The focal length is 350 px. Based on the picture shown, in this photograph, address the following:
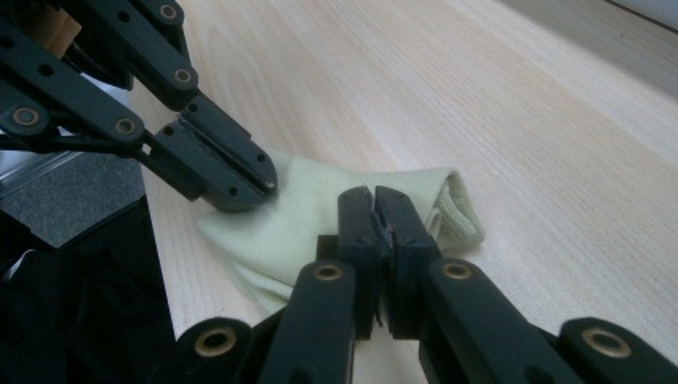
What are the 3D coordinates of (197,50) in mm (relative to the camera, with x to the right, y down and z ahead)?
(-91, -91, 224)

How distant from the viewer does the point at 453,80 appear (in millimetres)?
167

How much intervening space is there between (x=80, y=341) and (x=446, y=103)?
0.25m

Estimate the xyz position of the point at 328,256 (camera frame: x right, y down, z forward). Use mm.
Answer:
(-2, 14, 77)

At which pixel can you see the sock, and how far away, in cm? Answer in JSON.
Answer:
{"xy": [296, 216], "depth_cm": 10.6}

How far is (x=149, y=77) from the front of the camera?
0.12 metres

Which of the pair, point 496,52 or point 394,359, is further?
point 496,52

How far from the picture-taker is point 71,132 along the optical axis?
10.3 centimetres

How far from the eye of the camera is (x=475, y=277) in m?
0.07

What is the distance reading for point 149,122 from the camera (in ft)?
0.66

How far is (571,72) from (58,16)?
19.9 centimetres

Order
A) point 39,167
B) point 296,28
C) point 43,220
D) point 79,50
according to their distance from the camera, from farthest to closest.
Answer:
1. point 39,167
2. point 43,220
3. point 296,28
4. point 79,50

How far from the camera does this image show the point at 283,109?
0.596ft

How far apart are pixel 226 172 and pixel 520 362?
0.10m

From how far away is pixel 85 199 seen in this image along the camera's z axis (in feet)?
3.54

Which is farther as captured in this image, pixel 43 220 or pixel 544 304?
pixel 43 220

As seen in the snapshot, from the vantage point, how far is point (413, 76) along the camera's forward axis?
0.17 metres
